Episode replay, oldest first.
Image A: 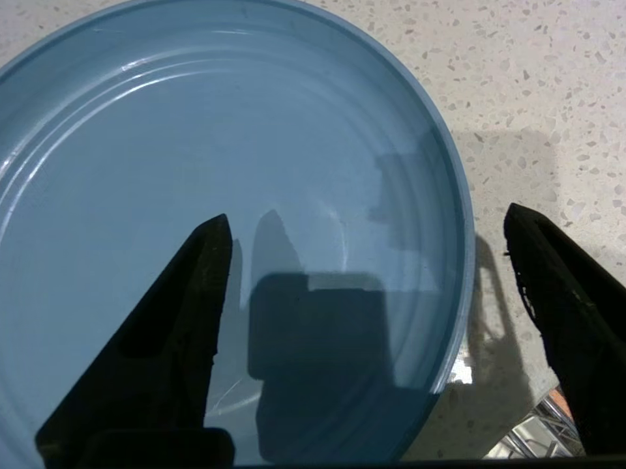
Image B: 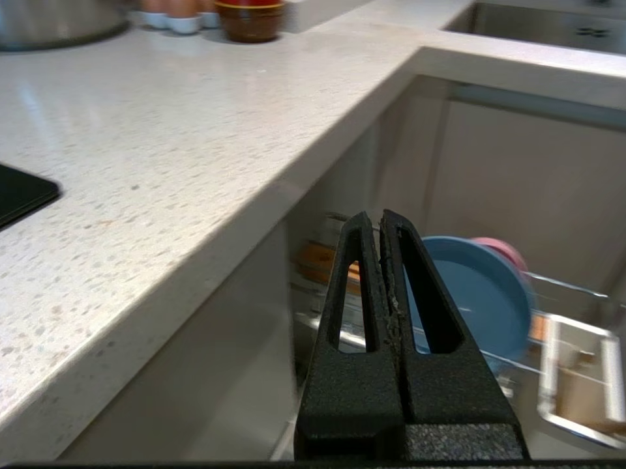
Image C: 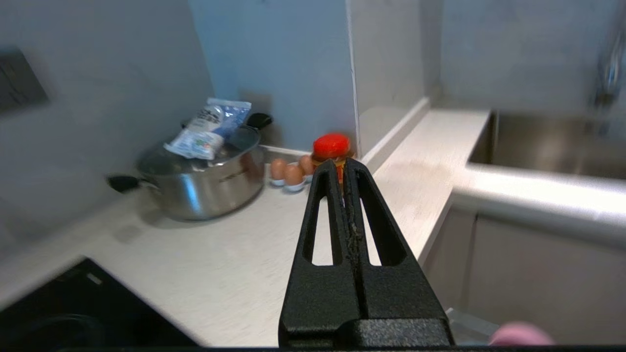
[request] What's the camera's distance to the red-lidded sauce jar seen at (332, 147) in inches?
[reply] 23.2 in.
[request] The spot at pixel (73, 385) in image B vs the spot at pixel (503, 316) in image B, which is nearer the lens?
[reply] The spot at pixel (73, 385) in image B.
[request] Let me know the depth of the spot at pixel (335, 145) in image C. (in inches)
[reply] 23.2 in.
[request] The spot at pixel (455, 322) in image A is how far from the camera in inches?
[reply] 4.9 in.
